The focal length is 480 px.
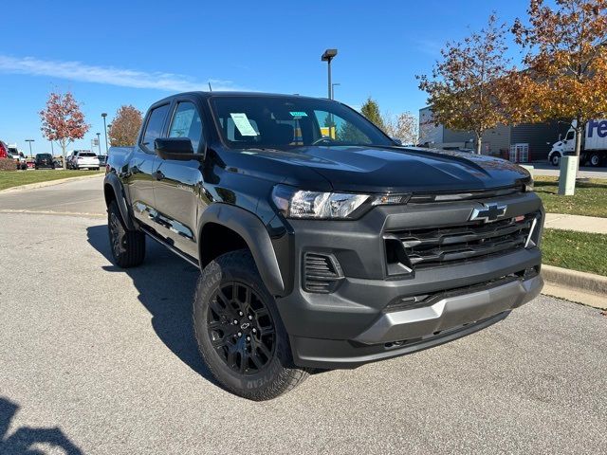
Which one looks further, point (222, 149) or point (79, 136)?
point (79, 136)

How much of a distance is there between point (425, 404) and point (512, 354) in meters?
1.00

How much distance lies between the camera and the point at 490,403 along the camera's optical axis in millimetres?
2805

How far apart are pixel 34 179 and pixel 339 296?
2375 centimetres

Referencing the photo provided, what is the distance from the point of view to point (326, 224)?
90.9 inches

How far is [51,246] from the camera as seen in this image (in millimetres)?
7449

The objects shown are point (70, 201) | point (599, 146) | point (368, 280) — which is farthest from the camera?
point (599, 146)

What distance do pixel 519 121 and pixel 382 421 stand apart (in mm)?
16217

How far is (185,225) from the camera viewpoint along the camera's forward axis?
147 inches

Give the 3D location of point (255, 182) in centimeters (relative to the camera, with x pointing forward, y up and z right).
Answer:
(271, 25, -27)

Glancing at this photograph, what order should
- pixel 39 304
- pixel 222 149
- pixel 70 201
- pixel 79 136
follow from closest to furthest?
pixel 222 149, pixel 39 304, pixel 70 201, pixel 79 136

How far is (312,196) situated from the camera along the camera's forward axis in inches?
93.0

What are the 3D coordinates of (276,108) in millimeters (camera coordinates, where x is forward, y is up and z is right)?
(3932, 970, -220)

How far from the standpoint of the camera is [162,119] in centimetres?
466

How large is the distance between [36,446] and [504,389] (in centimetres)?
264

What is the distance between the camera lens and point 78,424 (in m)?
2.64

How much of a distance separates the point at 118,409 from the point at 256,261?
1.24 meters

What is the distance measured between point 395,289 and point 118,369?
82.8 inches

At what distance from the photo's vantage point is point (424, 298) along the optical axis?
7.81 feet

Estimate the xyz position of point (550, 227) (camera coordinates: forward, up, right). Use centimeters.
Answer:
(730, -1, 374)

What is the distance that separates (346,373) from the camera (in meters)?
3.18

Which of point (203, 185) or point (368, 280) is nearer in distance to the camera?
point (368, 280)
